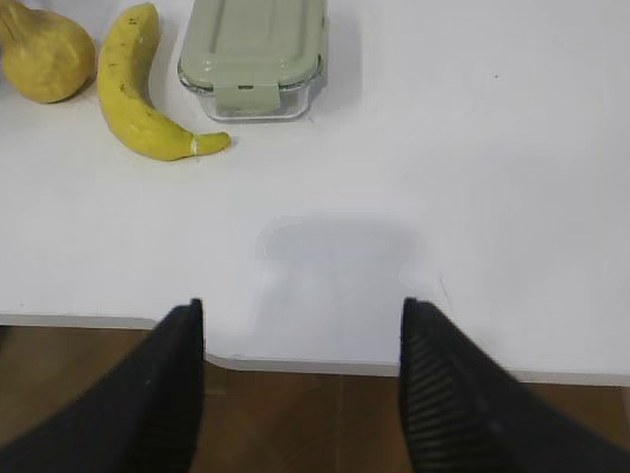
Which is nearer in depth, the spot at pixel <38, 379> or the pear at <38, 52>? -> the pear at <38, 52>
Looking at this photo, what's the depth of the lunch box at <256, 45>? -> 16.3 inches
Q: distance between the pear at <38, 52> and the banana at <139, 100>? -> 3.6 inches
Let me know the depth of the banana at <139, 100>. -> 16.7 inches
